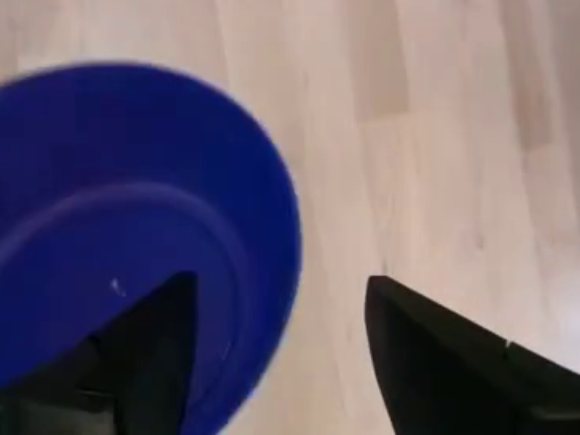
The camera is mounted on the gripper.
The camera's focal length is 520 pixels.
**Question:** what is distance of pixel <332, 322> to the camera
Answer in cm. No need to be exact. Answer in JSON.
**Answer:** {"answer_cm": 40}

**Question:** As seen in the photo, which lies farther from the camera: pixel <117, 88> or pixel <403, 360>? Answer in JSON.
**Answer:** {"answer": "pixel <117, 88>"}

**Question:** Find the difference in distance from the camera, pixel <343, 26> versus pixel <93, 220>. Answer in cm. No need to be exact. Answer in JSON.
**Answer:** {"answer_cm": 24}

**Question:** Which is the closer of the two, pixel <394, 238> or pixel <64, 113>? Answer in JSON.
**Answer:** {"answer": "pixel <64, 113>"}

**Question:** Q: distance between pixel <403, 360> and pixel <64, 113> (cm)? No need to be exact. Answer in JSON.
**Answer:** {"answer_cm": 12}

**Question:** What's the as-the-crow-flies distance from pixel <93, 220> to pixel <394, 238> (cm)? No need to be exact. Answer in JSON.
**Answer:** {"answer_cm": 29}

